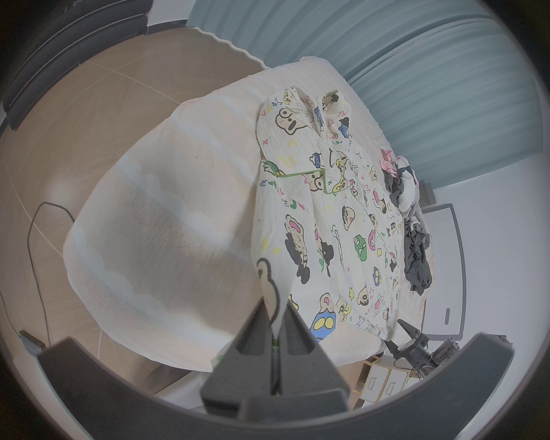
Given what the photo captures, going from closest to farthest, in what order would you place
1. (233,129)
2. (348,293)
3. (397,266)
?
(233,129) → (348,293) → (397,266)

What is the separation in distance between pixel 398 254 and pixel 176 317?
63.8 centimetres

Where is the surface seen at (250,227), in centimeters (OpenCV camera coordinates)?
(-2.3, 0.7, 14.0)

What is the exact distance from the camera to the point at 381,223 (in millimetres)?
351

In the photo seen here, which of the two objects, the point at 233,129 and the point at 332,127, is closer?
the point at 233,129

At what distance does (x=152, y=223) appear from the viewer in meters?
0.10

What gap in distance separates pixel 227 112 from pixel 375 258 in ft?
1.28

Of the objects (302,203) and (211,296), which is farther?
(302,203)

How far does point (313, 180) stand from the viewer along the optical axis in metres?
0.18

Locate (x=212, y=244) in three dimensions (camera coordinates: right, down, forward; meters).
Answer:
(-0.052, 0.021, 0.119)

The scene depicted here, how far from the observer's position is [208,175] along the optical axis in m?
0.13

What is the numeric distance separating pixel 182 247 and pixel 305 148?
16.7cm

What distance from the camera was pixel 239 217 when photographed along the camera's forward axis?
0.449 feet

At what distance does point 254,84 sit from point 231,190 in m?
0.24

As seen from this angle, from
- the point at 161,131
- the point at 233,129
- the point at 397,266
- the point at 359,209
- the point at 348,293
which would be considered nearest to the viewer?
the point at 161,131

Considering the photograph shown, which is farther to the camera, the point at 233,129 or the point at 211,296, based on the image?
the point at 233,129

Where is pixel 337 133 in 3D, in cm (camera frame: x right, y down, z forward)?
(14.2, -19.3, 29.0)

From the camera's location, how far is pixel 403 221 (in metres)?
0.59

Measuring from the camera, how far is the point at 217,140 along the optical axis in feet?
0.47

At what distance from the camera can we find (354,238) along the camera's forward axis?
244mm

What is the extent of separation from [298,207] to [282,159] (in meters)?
0.07

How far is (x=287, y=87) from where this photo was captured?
268mm

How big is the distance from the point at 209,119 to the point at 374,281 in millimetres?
404
